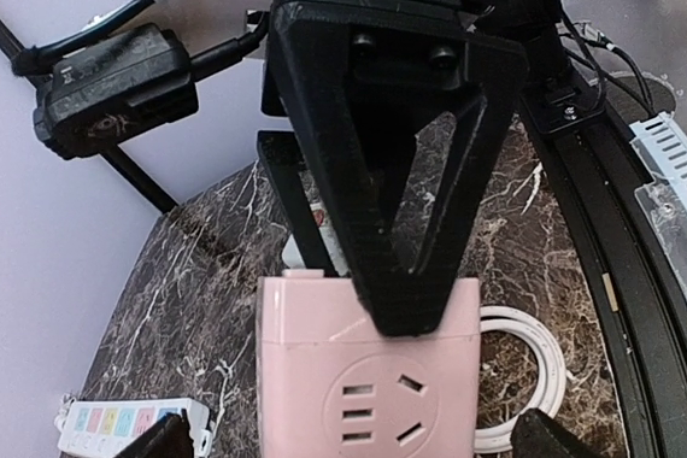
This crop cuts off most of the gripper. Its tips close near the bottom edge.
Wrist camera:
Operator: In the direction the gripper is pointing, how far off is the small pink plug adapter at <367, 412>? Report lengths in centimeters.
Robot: 0.6
